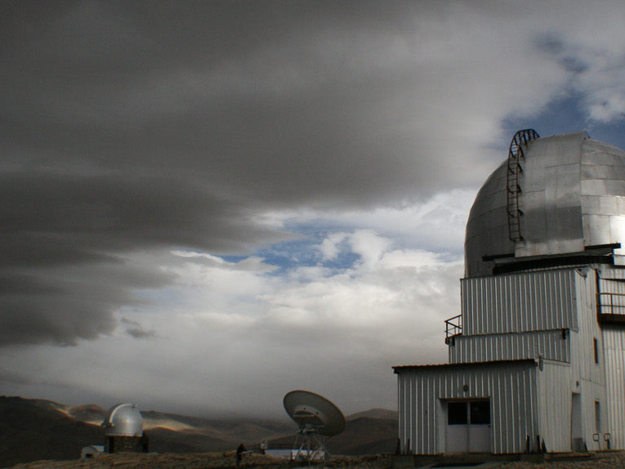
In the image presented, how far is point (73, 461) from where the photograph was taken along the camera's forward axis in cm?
4281

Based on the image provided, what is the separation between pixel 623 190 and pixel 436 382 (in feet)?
39.9

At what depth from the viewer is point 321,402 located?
98.9 feet

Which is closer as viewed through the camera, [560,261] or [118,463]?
[560,261]

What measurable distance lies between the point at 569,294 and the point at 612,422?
17.5 ft

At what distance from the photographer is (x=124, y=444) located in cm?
4842

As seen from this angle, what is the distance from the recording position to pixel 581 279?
23158mm

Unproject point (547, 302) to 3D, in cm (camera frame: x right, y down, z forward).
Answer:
(822, 238, 2313)

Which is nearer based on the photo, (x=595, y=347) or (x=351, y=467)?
(x=351, y=467)

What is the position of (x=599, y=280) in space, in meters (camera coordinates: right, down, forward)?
(10.85, 1.74, 24.88)

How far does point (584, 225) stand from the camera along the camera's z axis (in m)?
25.4

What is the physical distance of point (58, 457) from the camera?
80.2 meters

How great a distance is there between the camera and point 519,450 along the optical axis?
59.8ft

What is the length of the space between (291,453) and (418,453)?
18923mm

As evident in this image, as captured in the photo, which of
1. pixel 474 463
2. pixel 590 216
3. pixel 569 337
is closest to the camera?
pixel 474 463

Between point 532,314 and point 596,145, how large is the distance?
354 inches

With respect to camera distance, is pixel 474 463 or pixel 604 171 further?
pixel 604 171

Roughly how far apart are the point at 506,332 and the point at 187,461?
20.9m

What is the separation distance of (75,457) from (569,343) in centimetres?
6807

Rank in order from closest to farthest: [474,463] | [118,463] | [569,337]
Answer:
[474,463] → [569,337] → [118,463]

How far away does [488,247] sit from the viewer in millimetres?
27473

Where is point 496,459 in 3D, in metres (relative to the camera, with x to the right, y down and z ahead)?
(4.98, 6.08, 18.00)

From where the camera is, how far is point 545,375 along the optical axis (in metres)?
18.9
